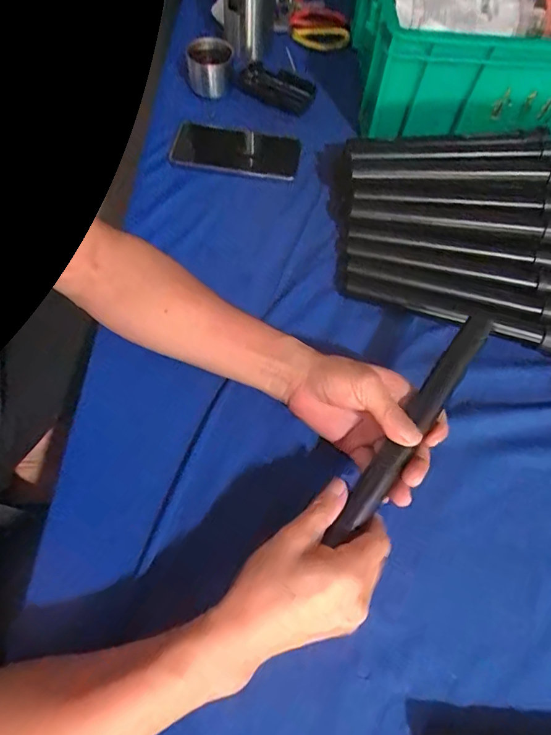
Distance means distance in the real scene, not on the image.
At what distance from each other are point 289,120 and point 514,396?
459 mm

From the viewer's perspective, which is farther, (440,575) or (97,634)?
(440,575)

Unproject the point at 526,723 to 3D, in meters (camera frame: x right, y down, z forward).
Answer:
(0.187, 0.265, 0.343)

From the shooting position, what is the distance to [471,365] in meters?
0.469

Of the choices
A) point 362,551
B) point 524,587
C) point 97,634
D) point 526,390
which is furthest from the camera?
point 526,390

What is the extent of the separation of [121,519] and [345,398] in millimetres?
227

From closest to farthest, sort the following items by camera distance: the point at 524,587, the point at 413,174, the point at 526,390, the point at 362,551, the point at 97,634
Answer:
the point at 362,551
the point at 97,634
the point at 524,587
the point at 526,390
the point at 413,174

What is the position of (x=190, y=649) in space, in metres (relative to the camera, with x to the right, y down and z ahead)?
(-0.055, 0.182, 0.298)

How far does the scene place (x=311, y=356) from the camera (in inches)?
16.14

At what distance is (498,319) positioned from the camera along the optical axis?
0.489 m

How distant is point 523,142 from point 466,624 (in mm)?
509

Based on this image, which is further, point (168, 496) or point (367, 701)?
point (168, 496)

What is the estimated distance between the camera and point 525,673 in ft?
1.200

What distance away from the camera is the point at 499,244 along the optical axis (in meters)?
0.523

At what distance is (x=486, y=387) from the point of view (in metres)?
0.467

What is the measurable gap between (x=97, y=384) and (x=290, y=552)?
24.6cm

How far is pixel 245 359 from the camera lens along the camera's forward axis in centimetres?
42.9

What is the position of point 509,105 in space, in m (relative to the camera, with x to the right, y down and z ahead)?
(0.290, -0.324, 0.573)

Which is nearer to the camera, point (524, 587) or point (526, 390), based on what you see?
point (524, 587)

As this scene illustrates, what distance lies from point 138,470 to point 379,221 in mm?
374

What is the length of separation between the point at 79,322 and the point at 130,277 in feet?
0.593

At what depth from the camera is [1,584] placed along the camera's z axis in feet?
1.593

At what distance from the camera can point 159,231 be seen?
1.824 feet
